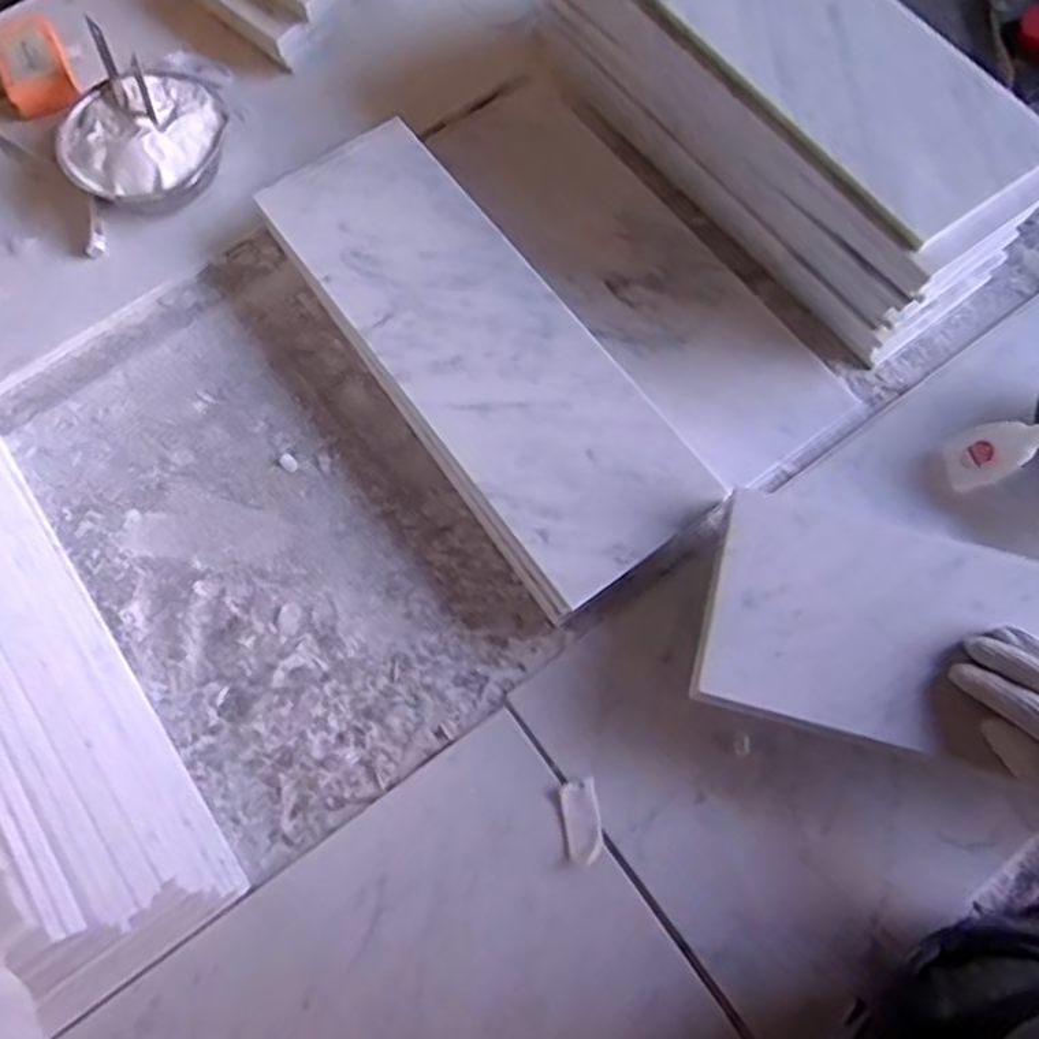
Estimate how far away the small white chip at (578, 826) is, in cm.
59.2
